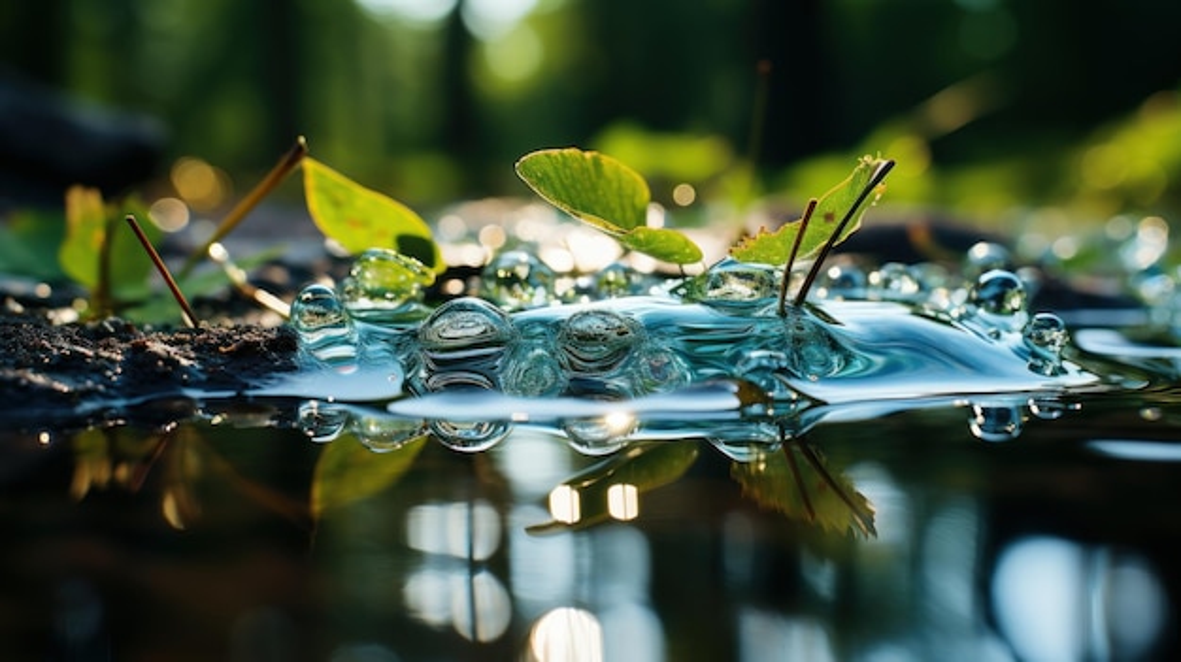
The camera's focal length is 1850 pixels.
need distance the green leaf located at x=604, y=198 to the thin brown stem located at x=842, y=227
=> Best guess: 3.9 centimeters.
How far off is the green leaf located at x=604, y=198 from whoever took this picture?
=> 29.9 centimeters or so.
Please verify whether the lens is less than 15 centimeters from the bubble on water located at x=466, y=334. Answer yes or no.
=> no
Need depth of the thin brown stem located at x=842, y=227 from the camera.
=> Close to 28.6 centimeters.
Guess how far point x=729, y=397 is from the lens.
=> I'd estimate 27.3 centimeters.
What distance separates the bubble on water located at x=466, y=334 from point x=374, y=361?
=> The distance is about 1.8 centimeters.
